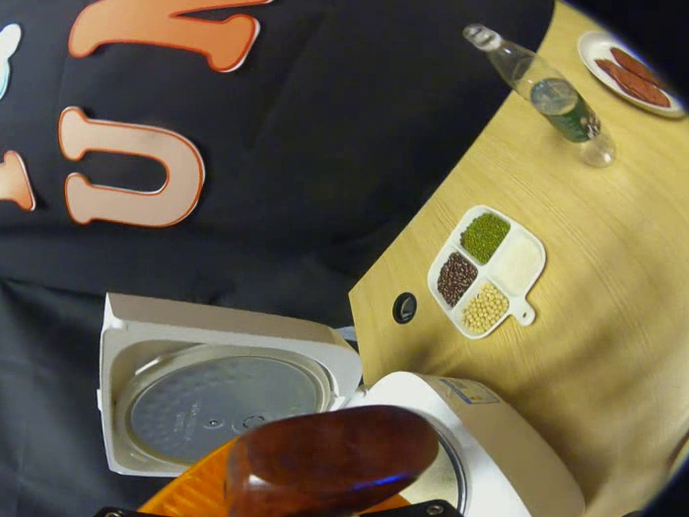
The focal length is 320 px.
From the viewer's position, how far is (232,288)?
0.838 metres

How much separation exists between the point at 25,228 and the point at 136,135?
0.463 metres

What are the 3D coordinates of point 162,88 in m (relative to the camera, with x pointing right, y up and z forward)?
(-0.270, 0.335, 0.390)

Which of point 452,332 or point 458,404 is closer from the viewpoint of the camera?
point 458,404

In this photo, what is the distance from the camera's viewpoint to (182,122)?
45.6cm

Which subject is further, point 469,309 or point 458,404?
point 469,309

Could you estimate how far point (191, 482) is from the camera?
0.237ft

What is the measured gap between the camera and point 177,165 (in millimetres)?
517

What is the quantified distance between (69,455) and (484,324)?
955 mm

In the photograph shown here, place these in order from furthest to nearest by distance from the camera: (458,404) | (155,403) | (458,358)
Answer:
(458,358)
(458,404)
(155,403)

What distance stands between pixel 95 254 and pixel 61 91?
19.50 inches

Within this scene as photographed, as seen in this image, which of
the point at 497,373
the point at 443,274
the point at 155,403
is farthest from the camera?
the point at 443,274

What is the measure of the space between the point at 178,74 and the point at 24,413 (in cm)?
95.8

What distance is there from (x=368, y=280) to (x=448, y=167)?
1.117ft

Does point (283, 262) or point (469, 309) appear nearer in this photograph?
point (469, 309)

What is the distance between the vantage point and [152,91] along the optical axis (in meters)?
0.389

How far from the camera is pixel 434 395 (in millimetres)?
239

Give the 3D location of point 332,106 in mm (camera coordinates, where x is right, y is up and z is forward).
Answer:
(-4, 294, 485)

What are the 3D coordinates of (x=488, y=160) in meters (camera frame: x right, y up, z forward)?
(0.253, 0.191, 0.479)

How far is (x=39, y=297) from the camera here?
2.011ft

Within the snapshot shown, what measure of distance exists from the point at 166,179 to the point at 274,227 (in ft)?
0.892

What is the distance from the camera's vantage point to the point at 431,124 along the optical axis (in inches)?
20.80

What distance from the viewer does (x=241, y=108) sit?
464mm
